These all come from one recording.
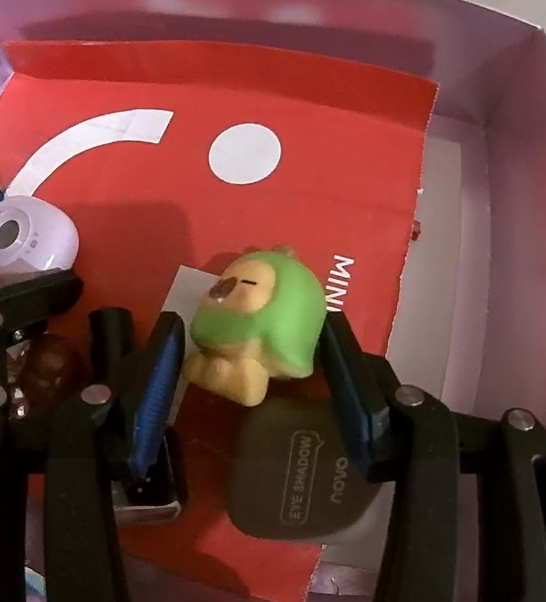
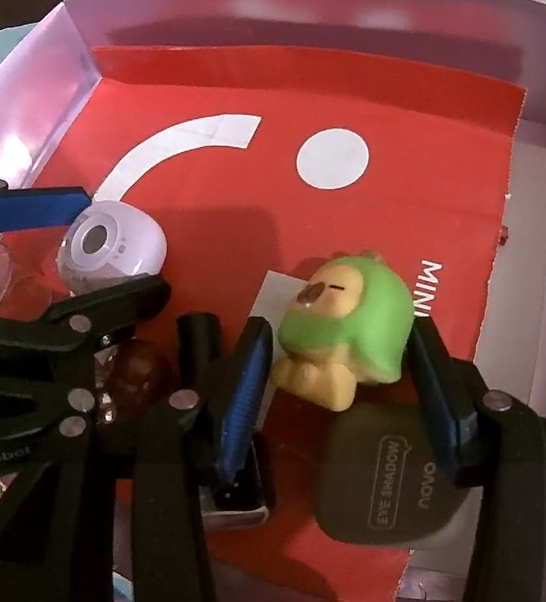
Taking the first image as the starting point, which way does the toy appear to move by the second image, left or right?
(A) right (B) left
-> A
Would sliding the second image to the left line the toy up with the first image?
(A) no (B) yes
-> B
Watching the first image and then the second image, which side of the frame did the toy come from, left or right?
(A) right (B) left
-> B
